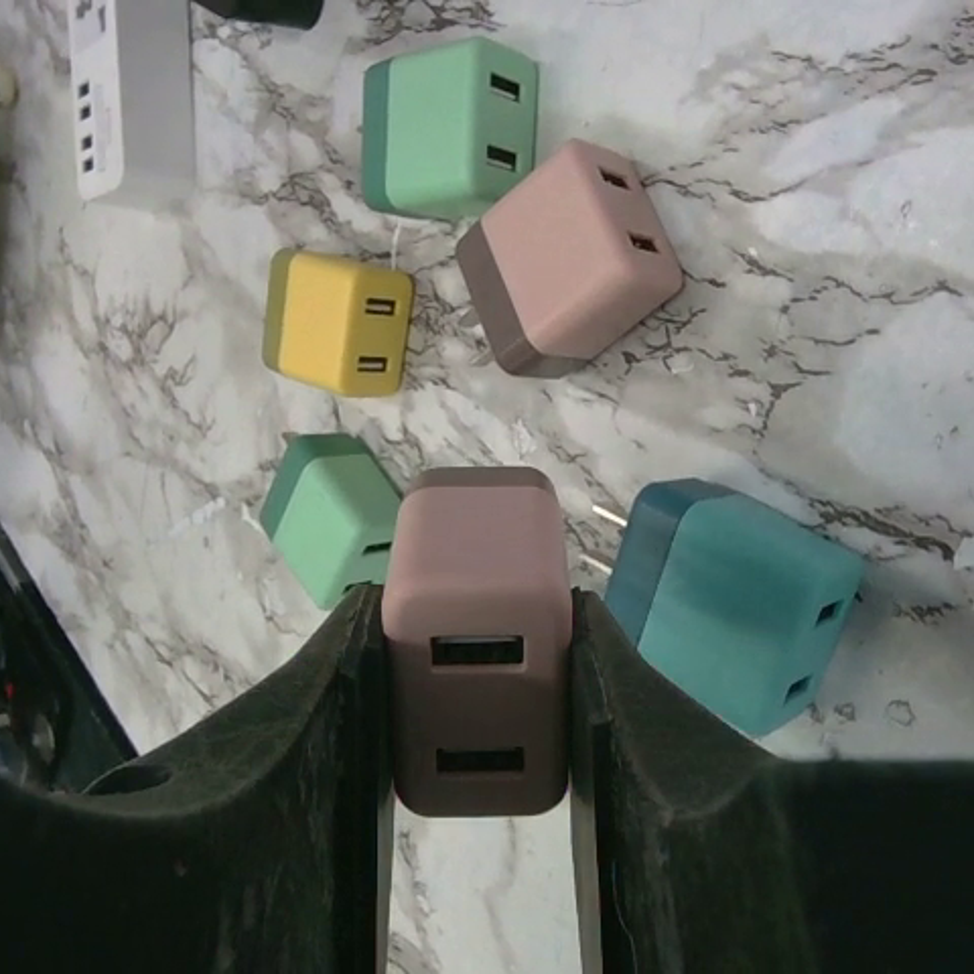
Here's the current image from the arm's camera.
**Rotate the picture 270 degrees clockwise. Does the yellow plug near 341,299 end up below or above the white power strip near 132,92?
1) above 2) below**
1

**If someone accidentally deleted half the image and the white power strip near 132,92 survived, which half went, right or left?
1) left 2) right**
2

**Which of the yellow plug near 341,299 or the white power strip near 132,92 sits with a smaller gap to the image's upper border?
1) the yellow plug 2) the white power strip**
2

